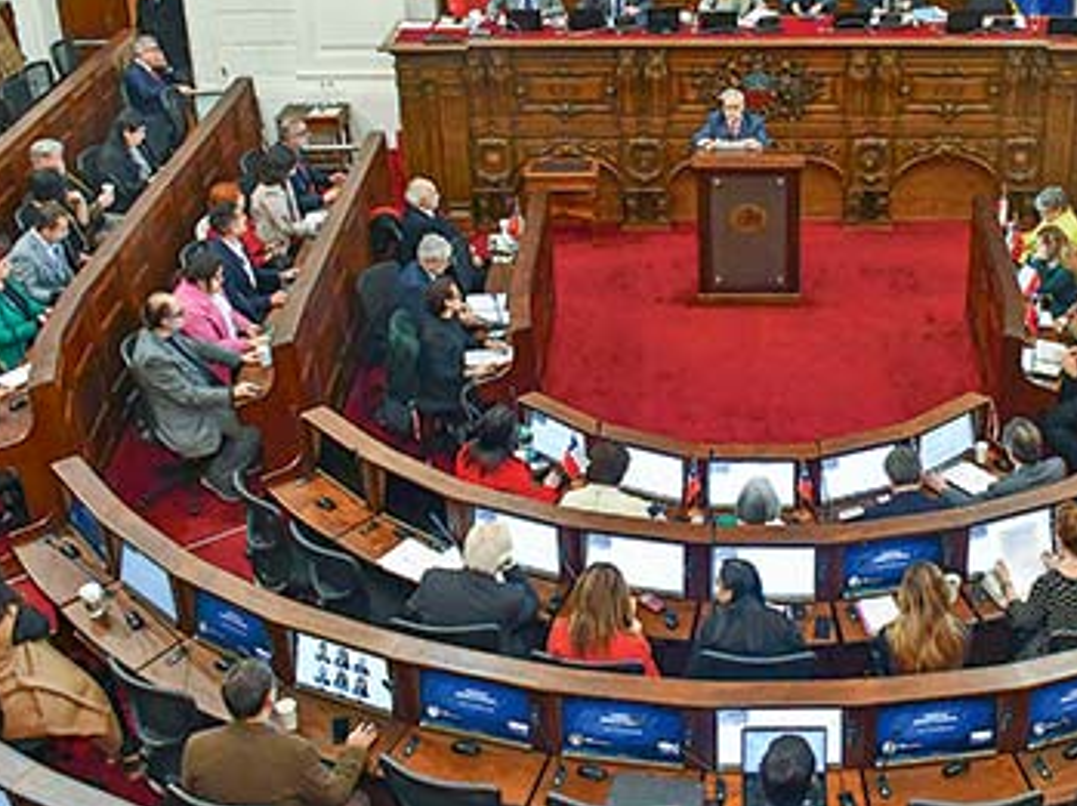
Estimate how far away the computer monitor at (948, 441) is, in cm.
727.7
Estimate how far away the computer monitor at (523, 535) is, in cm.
647.7
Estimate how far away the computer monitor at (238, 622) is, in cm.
596.9
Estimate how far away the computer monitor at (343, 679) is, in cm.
571.5
